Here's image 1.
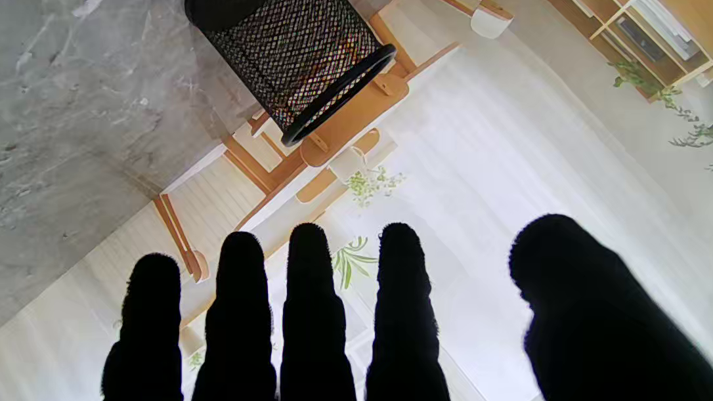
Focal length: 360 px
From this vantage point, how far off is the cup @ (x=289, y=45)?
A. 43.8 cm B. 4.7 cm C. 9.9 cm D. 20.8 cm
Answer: D
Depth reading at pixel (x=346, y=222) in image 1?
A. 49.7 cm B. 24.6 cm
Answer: A
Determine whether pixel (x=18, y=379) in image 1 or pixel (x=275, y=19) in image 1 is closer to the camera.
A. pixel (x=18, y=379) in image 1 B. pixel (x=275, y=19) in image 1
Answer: B
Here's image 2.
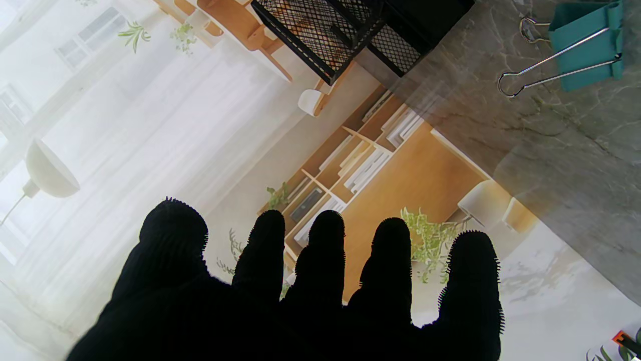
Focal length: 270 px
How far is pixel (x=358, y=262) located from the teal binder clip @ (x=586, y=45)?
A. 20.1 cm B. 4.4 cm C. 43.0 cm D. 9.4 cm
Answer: C
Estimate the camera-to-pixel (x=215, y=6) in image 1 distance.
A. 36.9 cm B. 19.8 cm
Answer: B
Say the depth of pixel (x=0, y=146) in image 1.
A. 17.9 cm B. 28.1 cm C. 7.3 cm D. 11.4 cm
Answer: A
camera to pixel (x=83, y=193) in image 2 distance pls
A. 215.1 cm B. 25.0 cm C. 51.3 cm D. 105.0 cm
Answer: C
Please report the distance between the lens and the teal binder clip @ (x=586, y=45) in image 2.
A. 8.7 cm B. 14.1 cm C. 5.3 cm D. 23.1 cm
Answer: B
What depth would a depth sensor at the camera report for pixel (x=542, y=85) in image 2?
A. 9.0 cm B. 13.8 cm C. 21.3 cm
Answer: C
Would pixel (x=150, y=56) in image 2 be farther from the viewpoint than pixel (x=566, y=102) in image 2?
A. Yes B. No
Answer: A
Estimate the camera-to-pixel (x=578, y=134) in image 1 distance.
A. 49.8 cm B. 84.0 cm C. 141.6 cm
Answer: A
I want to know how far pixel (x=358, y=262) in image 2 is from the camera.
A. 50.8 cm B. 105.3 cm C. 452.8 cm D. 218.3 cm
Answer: A
